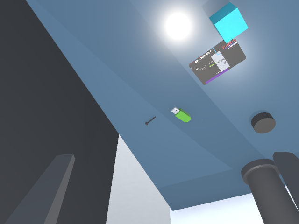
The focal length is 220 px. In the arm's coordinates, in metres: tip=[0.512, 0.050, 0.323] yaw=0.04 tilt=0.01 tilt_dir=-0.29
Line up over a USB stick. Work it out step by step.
USB stick: at (181, 114)
Going straight down, the gripper lands at: (155, 11)
Offset right in the picture ≈ 0.051 m
Offset up in the picture ≈ -0.192 m
Picture right, in the arm's axes = (cos(yaw), sin(yaw)) = (cos(0.04), sin(0.04)) = (0.999, 0.040)
Picture up, in the arm's axes = (-sin(yaw), cos(yaw)) = (-0.040, 0.999)
Move = offset right × picture right + offset up × picture up = 0.051 × (0.999, 0.040) + (-0.192) × (-0.040, 0.999) = (0.059, -0.190) m
Target = tip + move = (0.512, 0.050) + (0.059, -0.190) = (0.571, -0.140) m
Length of the move = √(0.059² + (-0.190)²) = 0.199 m
Lined up before moving (within 0.02 m)? 0.199 ≥ 0.02, so no
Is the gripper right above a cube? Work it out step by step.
Cube: at (228, 22)
Going straight down, the gripper lands at: (155, 11)
Offset right in the picture ≈ 0.103 m
Offset up in the picture ≈ -0.007 m
Picture right, in the arm's axes = (cos(yaw), sin(yaw)) = (cos(0.04), sin(0.04)) = (0.999, 0.040)
Picture up, in the arm's axes = (-sin(yaw), cos(yaw)) = (-0.040, 0.999)
Move = offset right × picture right + offset up × picture up = 0.103 × (0.999, 0.040) + (-0.007) × (-0.040, 0.999) = (0.103, -0.003) m
Target = tip + move = (0.512, 0.050) + (0.103, -0.003) = (0.615, 0.047) m
Length of the move = √(0.103² + (-0.003)²) = 0.103 m
Lined up (within 0.02 m)? 0.103 ≥ 0.02, so no
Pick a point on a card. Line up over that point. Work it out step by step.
Card: at (218, 60)
Going straight down, the gripper lands at: (155, 11)
Offset right in the picture ≈ 0.109 m
Offset up in the picture ≈ -0.082 m
Picture right, in the arm's axes = (cos(yaw), sin(yaw)) = (cos(0.04), sin(0.04)) = (0.999, 0.040)
Picture up, in the arm's axes = (-sin(yaw), cos(yaw)) = (-0.040, 0.999)
Move = offset right × picture right + offset up × picture up = 0.109 × (0.999, 0.040) + (-0.082) × (-0.040, 0.999) = (0.112, -0.078) m
Target = tip + move = (0.512, 0.050) + (0.112, -0.078) = (0.624, -0.028) m
Length of the move = √(0.112² + (-0.078)²) = 0.136 m
Lined up before moving (within 0.02 m)? 0.136 ≥ 0.02, so no
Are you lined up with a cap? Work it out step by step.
Cap: at (263, 122)
Going straight down, the gripper lands at: (155, 11)
Offset right in the picture ≈ 0.218 m
Offset up in the picture ≈ -0.212 m
Picture right, in the arm's axes = (cos(yaw), sin(yaw)) = (cos(0.04), sin(0.04)) = (0.999, 0.040)
Picture up, in the arm's axes = (-sin(yaw), cos(yaw)) = (-0.040, 0.999)
Move = offset right × picture right + offset up × picture up = 0.218 × (0.999, 0.040) + (-0.212) × (-0.040, 0.999) = (0.226, -0.203) m
Target = tip + move = (0.512, 0.050) + (0.226, -0.203) = (0.738, -0.153) m
Length of the move = √(0.226² + (-0.203)²) = 0.304 m
Lined up (within 0.02 m)? 0.304 ≥ 0.02, so no
